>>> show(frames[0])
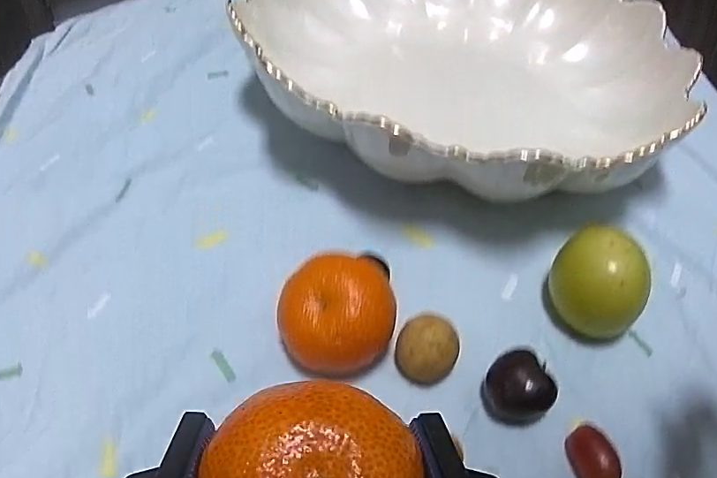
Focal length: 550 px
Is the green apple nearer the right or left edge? right
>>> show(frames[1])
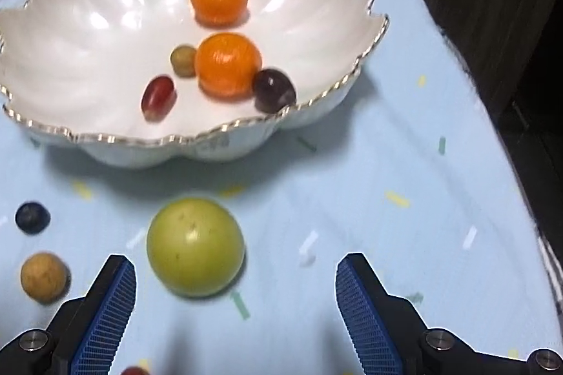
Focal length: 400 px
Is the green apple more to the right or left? left
